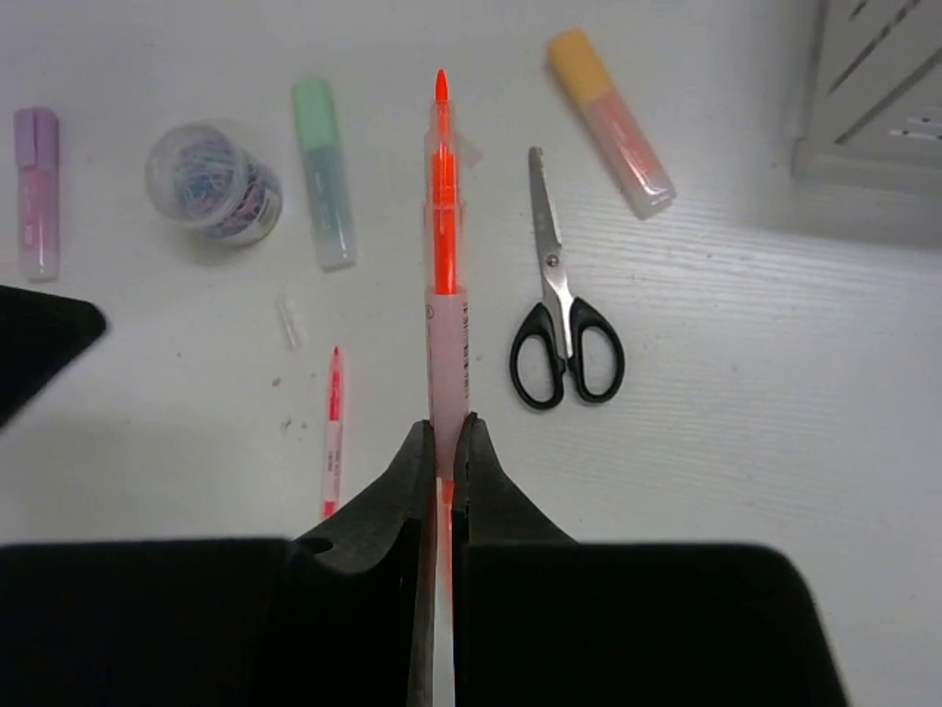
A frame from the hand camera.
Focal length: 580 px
Any idea how wide the green highlighter near (315, 117) is?
About 2.3 centimeters.
What is the maximum extent of the green highlighter near (315, 117)?
About 11.9 centimeters.
From this vantage point, how far off is the green highlighter near (315, 117)?
About 35.9 centimeters.
